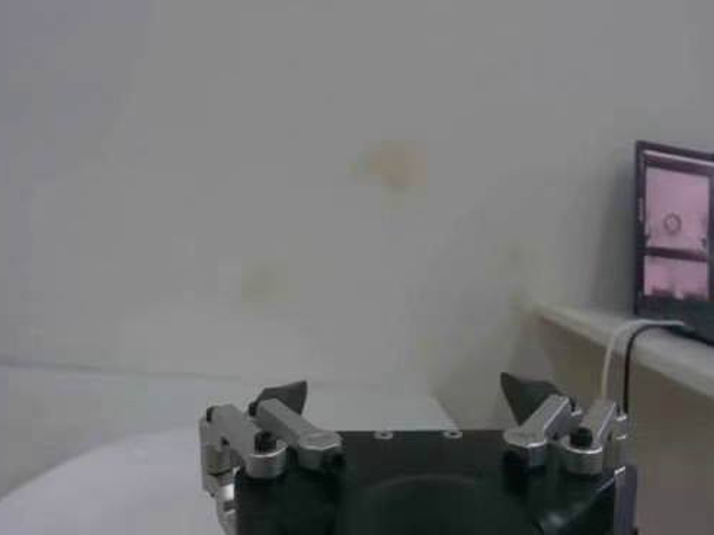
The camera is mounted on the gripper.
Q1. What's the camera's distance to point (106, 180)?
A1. about 63.7 cm

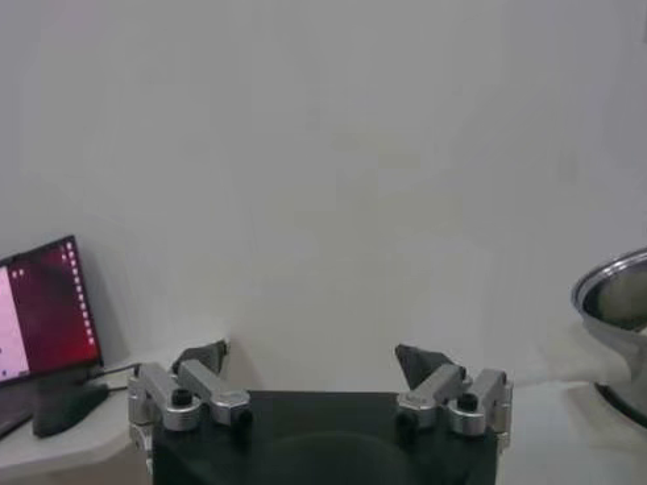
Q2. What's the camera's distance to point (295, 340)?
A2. about 75.4 cm

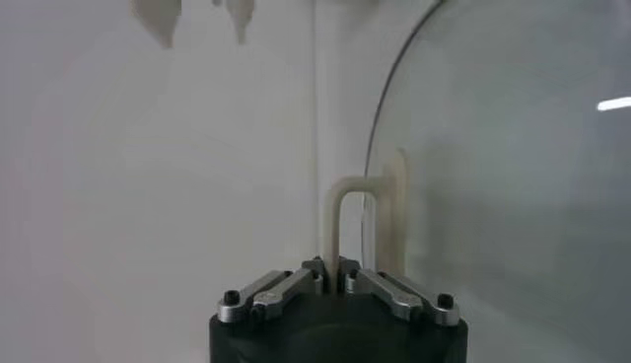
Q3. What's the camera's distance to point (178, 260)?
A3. about 55.6 cm

